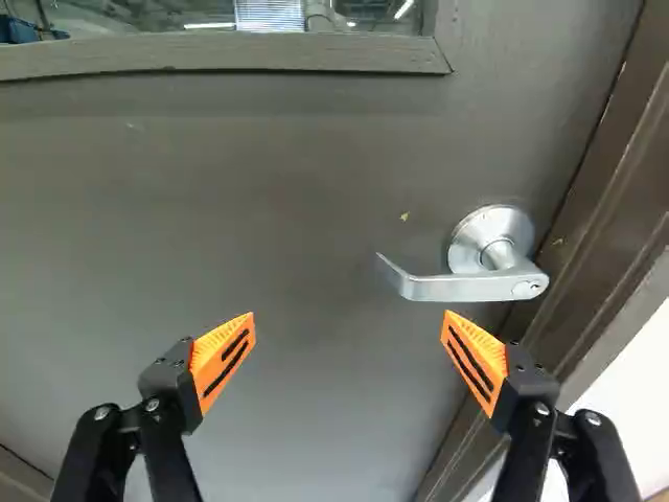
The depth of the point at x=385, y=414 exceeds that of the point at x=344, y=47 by 10.4 in.
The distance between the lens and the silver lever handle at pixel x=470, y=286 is 7.9 in.
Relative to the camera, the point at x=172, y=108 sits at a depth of 7.3 in.
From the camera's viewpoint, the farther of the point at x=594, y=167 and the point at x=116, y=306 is the point at x=116, y=306.
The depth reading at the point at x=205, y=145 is 7.8 in.
